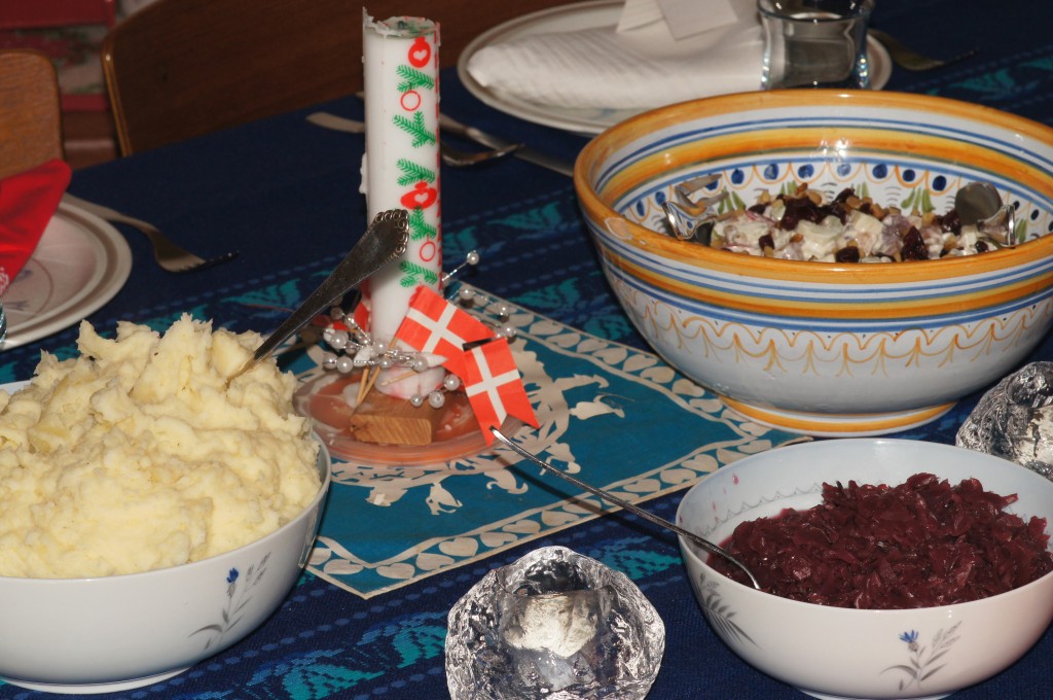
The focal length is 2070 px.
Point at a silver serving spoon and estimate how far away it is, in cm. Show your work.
Pixel: (628, 506)
Opposite edges: (489, 430), (759, 584)
Apparent size = √((759 − 489)² + (584 − 430)²) = 311 px
Physical size ≈ 17.5 cm
Depth = focal length × physical size ÷ apparent size = 2070 × 17.5 ÷ 311 = 116.5 cm
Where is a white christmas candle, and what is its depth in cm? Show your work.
Pixel: (403, 173)
Opposite edges: (400, 18), (406, 397)
Apparent size = √((406 − 400)² + (397 − 18)²) = 379 px
Physical size ≈ 25.2 cm
Depth = focal length × physical size ÷ apparent size = 2070 × 25.2 ÷ 379 = 137.6 cm
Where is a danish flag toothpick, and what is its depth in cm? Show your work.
Pixel: (495, 386)
Opposite edges: (483, 344), (503, 422)
Apparent size = √((503 − 483)² + (422 − 344)²) = 81 px
Physical size ≈ 5.4 cm
Depth = focal length × physical size ÷ apparent size = 2070 × 5.4 ÷ 81 = 138.0 cm
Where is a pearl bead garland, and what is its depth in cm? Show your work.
Pixel: (389, 355)
Opposite edges: (319, 361), (511, 313)
Apparent size = √((511 − 319)² + (361 − 313)²) = 198 px
Physical size ≈ 13.4 cm
Depth = focal length × physical size ÷ apparent size = 2070 × 13.4 ÷ 198 = 140.1 cm
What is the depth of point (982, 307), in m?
1.317
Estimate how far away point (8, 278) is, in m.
1.561
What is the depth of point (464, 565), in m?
1.275
